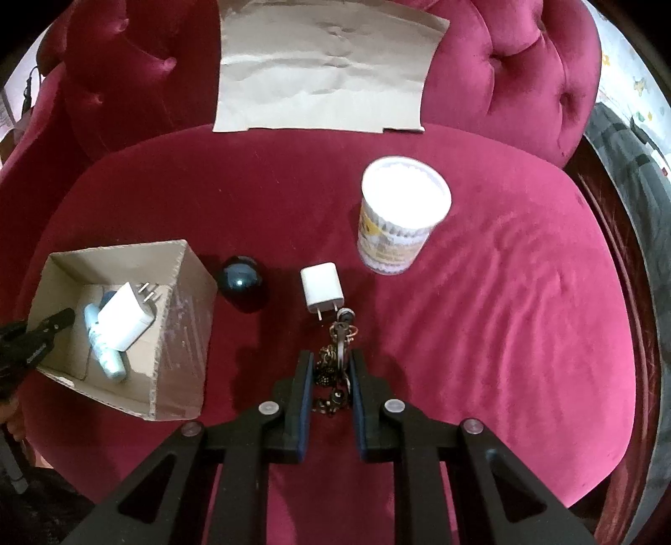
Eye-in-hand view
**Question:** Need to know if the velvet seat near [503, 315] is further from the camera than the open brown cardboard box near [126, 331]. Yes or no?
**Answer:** yes

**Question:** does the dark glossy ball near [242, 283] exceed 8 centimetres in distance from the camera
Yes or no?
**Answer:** yes

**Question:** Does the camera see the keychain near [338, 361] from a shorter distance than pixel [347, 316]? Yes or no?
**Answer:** yes

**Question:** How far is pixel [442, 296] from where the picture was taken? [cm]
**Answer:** Pixel [442, 296] has a depth from the camera of 21.5 centimetres.

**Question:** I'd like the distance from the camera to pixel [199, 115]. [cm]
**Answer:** In camera coordinates, pixel [199, 115] has a depth of 32.6 centimetres.

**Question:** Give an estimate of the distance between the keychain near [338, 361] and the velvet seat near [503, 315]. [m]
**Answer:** Straight-line distance, the keychain near [338, 361] to the velvet seat near [503, 315]: 0.191 metres.

